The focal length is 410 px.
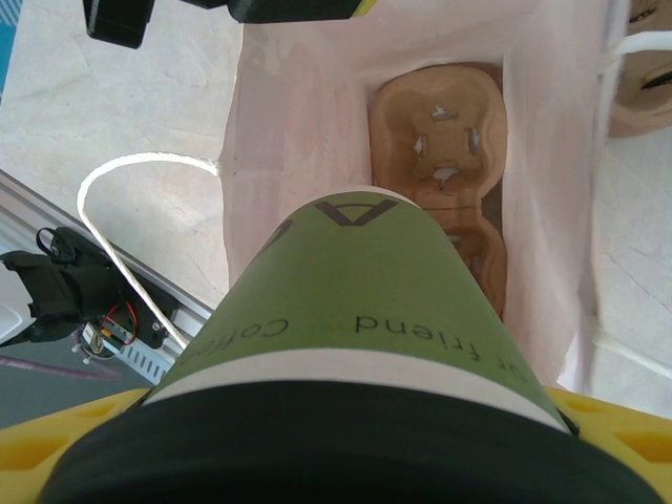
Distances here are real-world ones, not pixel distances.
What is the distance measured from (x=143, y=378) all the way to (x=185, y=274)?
6.15 inches

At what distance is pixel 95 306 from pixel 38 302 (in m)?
0.09

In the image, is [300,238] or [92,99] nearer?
[300,238]

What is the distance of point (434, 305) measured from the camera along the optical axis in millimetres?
70

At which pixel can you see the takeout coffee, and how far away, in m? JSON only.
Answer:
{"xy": [362, 305], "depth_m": 0.066}

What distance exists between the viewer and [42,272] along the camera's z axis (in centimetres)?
40.2

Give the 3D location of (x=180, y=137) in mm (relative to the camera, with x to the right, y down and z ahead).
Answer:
(-168, -129, 457)

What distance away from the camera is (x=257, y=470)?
43 millimetres

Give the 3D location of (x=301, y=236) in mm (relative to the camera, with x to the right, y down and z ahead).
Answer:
(-7, -4, 98)

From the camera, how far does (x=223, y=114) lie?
43.6 centimetres

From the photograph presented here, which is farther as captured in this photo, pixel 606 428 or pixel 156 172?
pixel 156 172

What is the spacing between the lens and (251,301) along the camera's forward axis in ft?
0.24

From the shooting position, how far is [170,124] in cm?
45.9

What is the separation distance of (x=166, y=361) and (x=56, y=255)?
7.79 inches

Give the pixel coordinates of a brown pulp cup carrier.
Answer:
[446,179]

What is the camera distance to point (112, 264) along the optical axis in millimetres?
500

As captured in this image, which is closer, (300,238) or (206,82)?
(300,238)

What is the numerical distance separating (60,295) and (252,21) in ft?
1.31

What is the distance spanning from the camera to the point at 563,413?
0.07m
